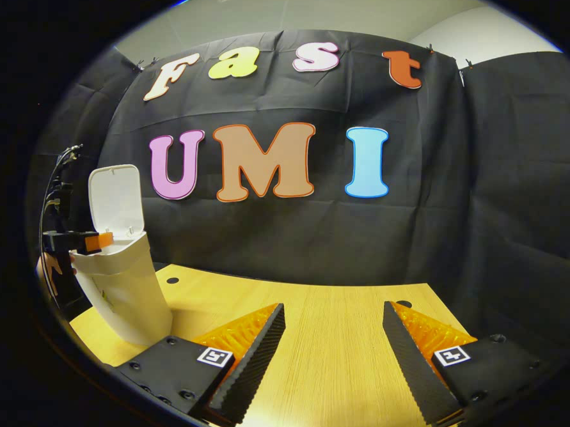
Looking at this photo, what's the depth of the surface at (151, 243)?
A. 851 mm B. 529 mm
A.
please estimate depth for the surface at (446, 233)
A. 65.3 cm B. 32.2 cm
A.
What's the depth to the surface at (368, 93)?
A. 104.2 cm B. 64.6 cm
B.
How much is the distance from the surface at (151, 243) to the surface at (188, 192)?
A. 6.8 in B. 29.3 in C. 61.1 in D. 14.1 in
D.
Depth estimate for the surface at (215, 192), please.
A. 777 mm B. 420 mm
A.
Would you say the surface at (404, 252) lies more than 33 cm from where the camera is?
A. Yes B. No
A.
